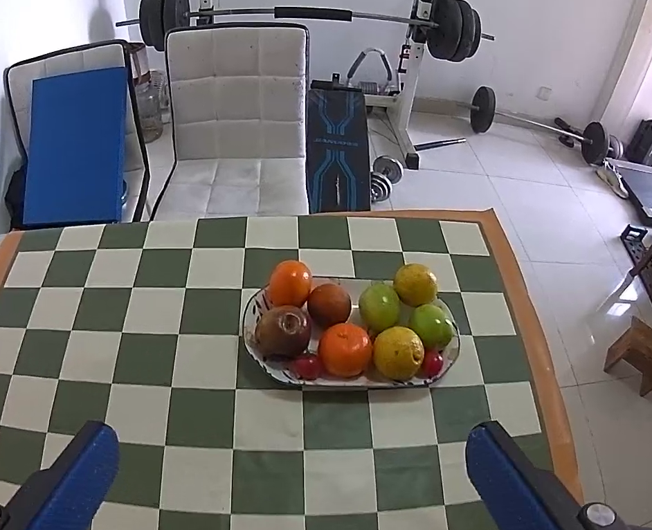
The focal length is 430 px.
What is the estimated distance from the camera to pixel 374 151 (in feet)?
6.855

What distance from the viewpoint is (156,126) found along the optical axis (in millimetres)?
2064

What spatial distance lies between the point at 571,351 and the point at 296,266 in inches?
54.13

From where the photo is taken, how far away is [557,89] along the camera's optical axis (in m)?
2.291

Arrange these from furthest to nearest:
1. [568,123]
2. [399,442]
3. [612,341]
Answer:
[568,123]
[612,341]
[399,442]

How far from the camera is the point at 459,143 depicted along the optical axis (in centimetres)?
223.7

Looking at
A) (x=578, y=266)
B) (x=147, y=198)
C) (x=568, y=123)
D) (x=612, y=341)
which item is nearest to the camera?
(x=147, y=198)

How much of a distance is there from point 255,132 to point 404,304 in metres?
0.837

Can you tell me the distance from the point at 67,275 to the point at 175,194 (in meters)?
0.596

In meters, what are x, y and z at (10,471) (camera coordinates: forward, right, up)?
(0.358, -0.374, -0.241)

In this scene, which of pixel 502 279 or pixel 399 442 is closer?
pixel 399 442

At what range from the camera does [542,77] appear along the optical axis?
2.229 metres

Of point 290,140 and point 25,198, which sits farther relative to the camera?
point 290,140

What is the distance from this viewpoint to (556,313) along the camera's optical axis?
5.009ft

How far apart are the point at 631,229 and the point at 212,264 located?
2.248 m

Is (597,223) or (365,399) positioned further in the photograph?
(597,223)

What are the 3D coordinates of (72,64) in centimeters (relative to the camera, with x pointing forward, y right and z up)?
(92.5, -67.9, 57.3)

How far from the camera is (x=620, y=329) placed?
1.513 metres

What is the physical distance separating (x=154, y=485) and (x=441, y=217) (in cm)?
59.0

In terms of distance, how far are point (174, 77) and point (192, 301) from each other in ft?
2.586

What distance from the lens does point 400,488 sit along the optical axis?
0.416 metres

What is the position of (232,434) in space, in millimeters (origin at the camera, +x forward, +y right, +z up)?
(438, -102, -188)

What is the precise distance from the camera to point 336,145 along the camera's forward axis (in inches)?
69.05
